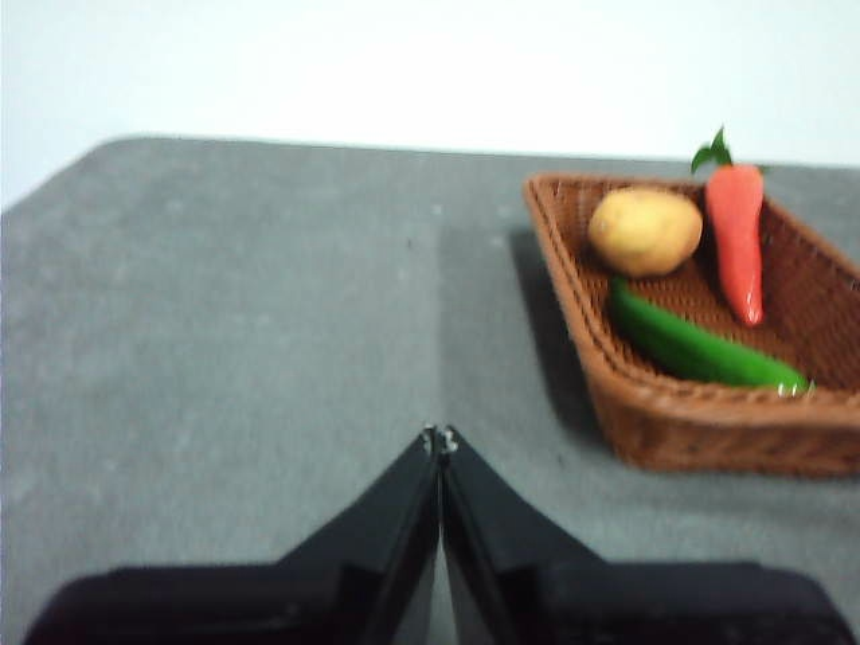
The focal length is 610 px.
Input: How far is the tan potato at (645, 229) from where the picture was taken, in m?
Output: approx. 0.421 m
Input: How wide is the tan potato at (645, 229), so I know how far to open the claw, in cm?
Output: approx. 7.9 cm
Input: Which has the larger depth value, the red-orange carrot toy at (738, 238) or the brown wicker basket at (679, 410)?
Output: the red-orange carrot toy
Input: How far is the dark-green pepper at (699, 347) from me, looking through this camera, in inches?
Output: approx. 13.1 in
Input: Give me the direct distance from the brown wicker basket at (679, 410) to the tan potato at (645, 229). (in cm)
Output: approx. 20.5 cm
